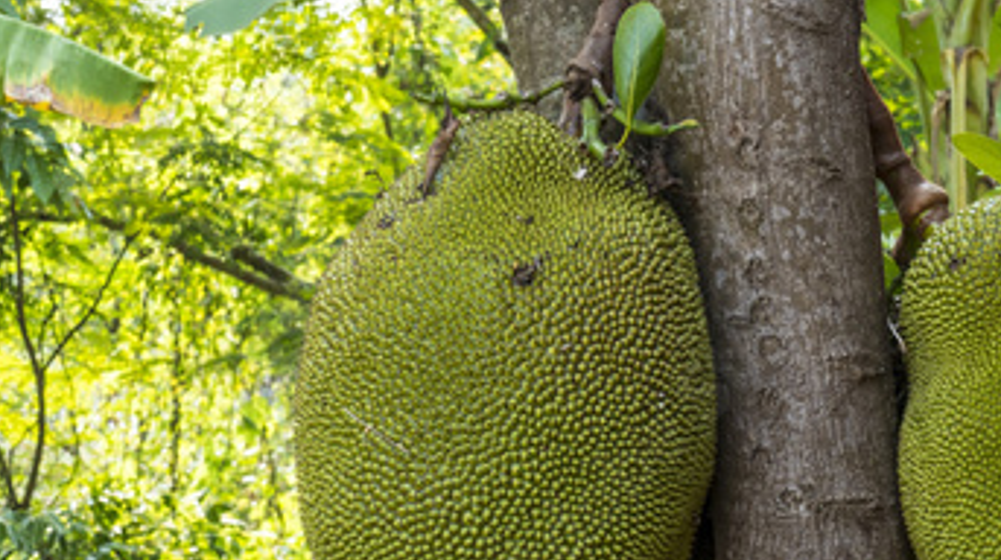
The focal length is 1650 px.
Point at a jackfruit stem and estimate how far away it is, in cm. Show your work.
Pixel: (903, 179)
Edges: (865, 74), (923, 240)
Size in the image = √((923 − 865)² + (240 − 74)²) = 176 px
Actual size ≈ 13.1 cm
Distance from the camera = focal length × actual size / size in the image = 1650 × 13.1 / 176 = 122.8 cm
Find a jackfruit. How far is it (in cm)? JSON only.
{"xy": [506, 418], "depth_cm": 102.1}
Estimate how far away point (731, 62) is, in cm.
111.9
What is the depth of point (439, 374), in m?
1.034
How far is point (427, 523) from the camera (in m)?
1.013
